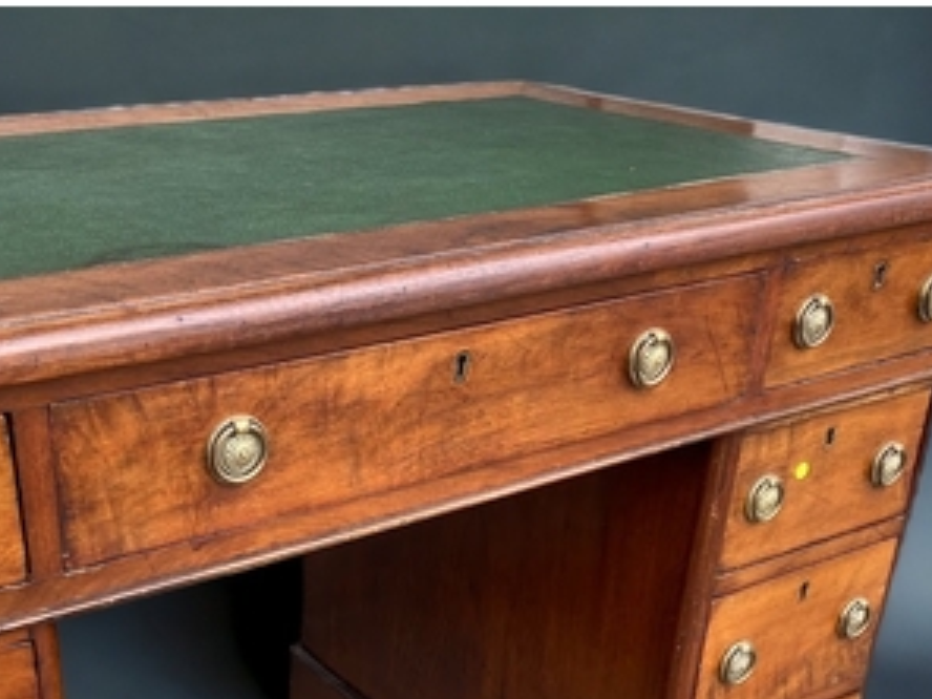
- From where this photo was taken, how far away is the drawer front near (x=385, y=417)? Use m. Round it. Answer in JSON.
- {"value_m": 1.4}
